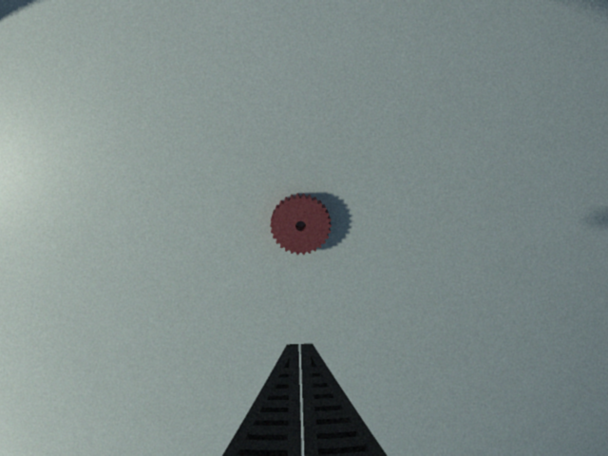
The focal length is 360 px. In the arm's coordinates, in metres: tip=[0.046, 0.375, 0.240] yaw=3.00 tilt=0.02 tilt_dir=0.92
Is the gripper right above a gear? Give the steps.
Gear: at (300, 213)
Going straight down, the gripper lands at: (297, 221)
Gap right in the image ~ 0.003 m
Gap up in the image ~ 0.010 m
Image right, in the arm's axes = (cos(yaw), sin(yaw)) = (cos(3.00), sin(3.00)) = (-0.990, 0.141)
Image up, in the arm's axes = (-sin(yaw), cos(yaw)) = (-0.141, -0.990)
Move = gap right * image right + gap up * image up = 0.003 * (-0.990, 0.141) + 0.010 * (-0.141, -0.990) = (-0.004, -0.009) m
Goal = tip + move = (0.046, 0.375) + (-0.004, -0.009) = (0.042, 0.366) m
Distance to move = sqrt((-0.004)**2 + (-0.009)**2) = 0.010 m
Lined up (within 0.02 m)? 0.010 < 0.02, so yes
